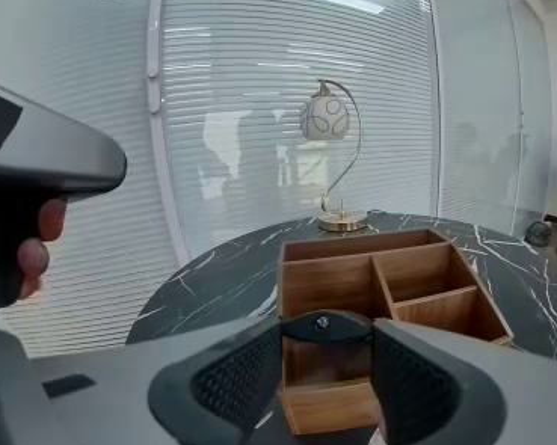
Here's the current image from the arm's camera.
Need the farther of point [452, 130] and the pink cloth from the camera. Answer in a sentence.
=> There isn't a pink cloth in this view.
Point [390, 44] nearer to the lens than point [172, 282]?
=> no
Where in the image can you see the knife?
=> There isn't a knife in this view.
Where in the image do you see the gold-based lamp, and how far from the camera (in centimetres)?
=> [334, 220], 60.1 centimeters
